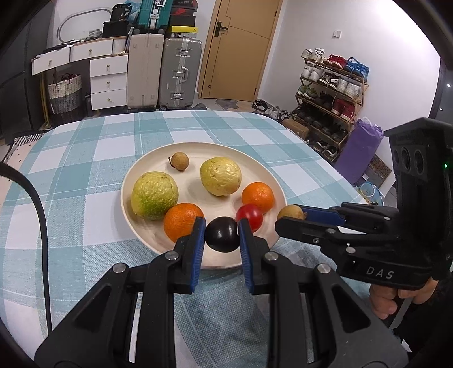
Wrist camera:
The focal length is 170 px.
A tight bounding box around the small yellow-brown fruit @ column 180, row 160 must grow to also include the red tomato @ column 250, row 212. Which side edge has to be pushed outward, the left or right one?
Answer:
Right
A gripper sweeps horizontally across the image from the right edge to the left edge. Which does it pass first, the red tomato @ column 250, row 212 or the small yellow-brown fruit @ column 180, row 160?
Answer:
The red tomato
